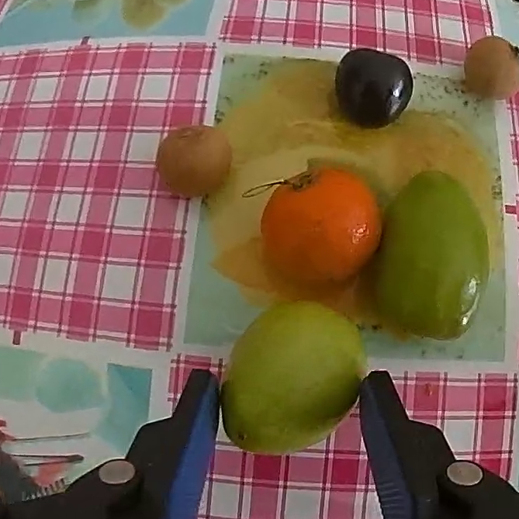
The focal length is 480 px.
1. The green mango is the target. Which way does the dark plum have to move in the image to reach it, right or left?
left
2. Is the green mango too wide for a parallel gripper with a 2 centimeters stroke? Reply YES or NO.
YES
3. is the green mango down or up from the dark plum in the frame
down
4. Moving the orange located at <322, 222> toward the green mango: up or down, as seen in the picture?
down
